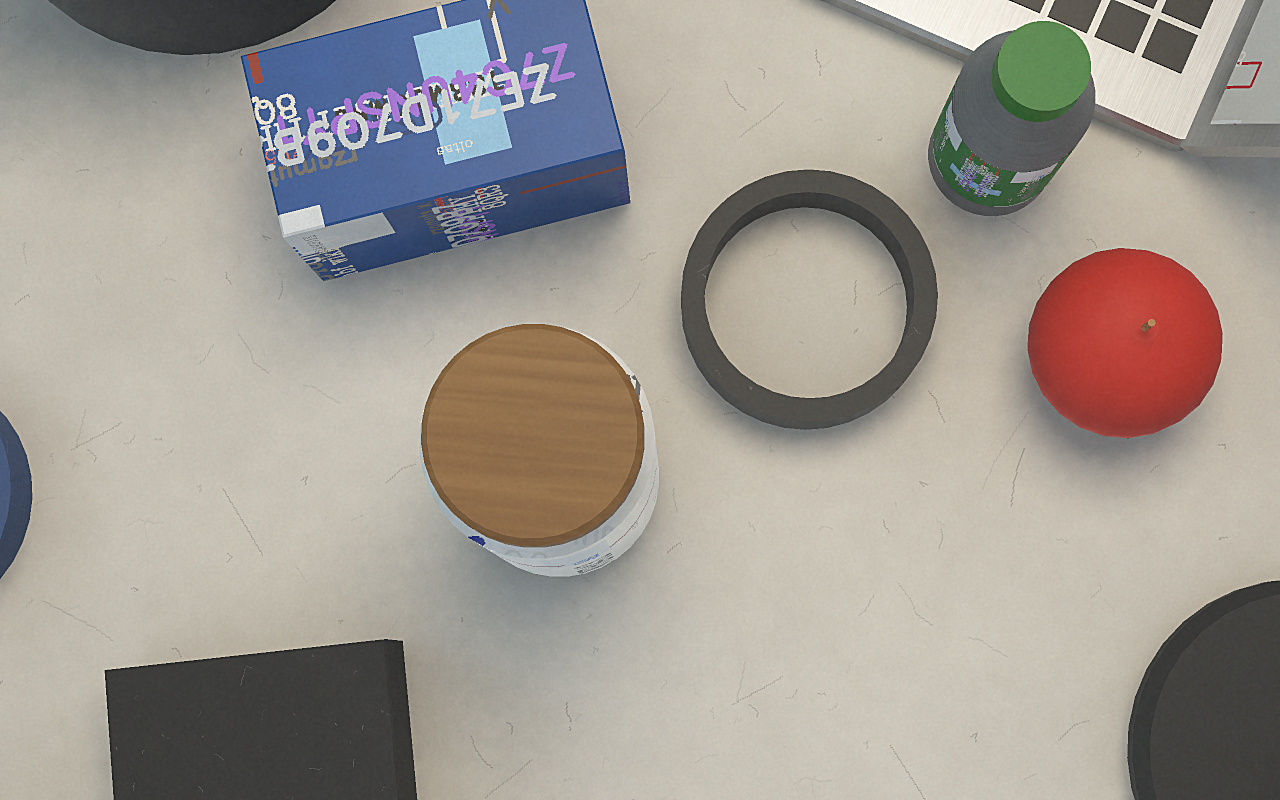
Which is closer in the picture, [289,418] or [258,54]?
[258,54]

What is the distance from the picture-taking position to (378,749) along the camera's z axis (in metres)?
0.672

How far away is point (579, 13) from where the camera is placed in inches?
26.45

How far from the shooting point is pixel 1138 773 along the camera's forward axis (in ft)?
2.279

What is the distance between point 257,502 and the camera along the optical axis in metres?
0.729

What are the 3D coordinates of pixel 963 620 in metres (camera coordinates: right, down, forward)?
(0.118, 0.081, 0.717)

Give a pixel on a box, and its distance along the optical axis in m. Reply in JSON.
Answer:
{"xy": [436, 131], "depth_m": 0.667}

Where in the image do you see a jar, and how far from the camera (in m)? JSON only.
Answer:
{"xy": [541, 449], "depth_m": 0.585}

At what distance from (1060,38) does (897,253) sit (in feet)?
0.390

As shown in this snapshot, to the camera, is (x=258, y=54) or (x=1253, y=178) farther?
(x=1253, y=178)

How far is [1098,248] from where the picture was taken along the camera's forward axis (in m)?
0.735

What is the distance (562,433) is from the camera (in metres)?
0.586

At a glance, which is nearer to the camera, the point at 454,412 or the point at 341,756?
the point at 454,412

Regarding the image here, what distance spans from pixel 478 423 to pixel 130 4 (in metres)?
0.223

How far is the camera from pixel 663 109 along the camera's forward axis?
74.6cm

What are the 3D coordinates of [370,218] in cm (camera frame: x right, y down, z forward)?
(-9.2, -6.2, 66.8)

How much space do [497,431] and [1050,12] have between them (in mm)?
291

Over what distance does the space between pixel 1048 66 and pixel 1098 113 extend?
0.110m

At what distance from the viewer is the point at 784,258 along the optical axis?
2.419 ft
